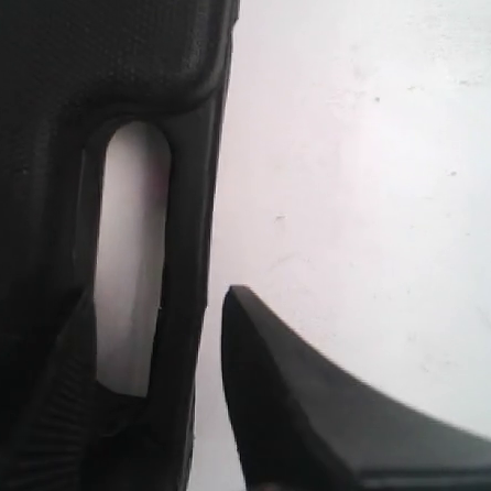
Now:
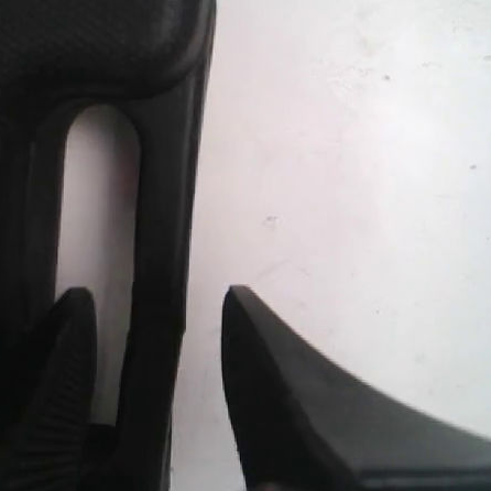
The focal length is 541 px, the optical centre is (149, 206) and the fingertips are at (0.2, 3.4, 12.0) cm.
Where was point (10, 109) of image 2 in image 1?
[68, 122]
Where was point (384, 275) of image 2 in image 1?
[379, 266]
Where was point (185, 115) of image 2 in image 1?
[207, 128]
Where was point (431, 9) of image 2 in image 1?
[413, 42]
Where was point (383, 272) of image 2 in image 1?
[378, 263]
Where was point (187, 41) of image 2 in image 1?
[209, 71]
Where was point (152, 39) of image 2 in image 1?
[182, 69]
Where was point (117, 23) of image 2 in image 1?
[155, 58]
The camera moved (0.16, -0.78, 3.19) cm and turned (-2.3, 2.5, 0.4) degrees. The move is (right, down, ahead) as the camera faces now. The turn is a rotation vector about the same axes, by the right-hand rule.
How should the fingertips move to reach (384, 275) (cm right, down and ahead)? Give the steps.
Match in image 1: (379, 266)
Lens distortion: small
Without the rotation = (379, 266) rotated by (2.3, -2.5, -0.4) degrees = (351, 242)
Parallax in x = 351 - 384 = -33 px
Pixels from centre = 351 - 149 = 202 px
Depth = (focal length × move right - pixels from centre × move ahead) / parallax = (541 × 0.16 - 202 × 3.19) / (-33) = (86.56 - 644.38) / (-33) = -557.82 / (-33) = 16.9 cm
Right of the camera = (x - centre x) × depth / focal length = (384 - 149) × 16.9 / 541 = 7.3 cm
Down from the camera = (y - centre y) × depth / focal length = (275 - 206) × 16.9 / 541 = 2.2 cm
From the fingertips = (right, down, depth) - fingertips = (7.3, 2.2, 16.9) - (0.2, 3.4, 12.0) = (7.1, -1.2, 4.9) cm
If I closed now, would that point be between the fingertips? no
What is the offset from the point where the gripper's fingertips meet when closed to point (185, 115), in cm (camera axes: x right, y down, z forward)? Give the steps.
Match in image 1: (207, 128)
Lens distortion: small
Without the rotation = (207, 128) rotated by (2.3, -2.5, -0.4) degrees = (183, 106)
Parallax in y = 106 - 115 = -9 px, too small to triangulate
Depth by eye ≈ 12.4 cm
Right of the camera = (x - centre x) × depth / focal length = (185 - 149) × 12.4 / 541 = 0.8 cm
Down from the camera = (y - centre y) × depth / focal length = (115 - 206) × 12.4 / 541 = -2.1 cm
From the fingertips = (right, down, depth) - fingertips = (0.8, -2.1, 12.4) - (0.2, 3.4, 12.0) = (0.6, -5.5, 0.4) cm
If I closed now, would that point be between the fingertips? no
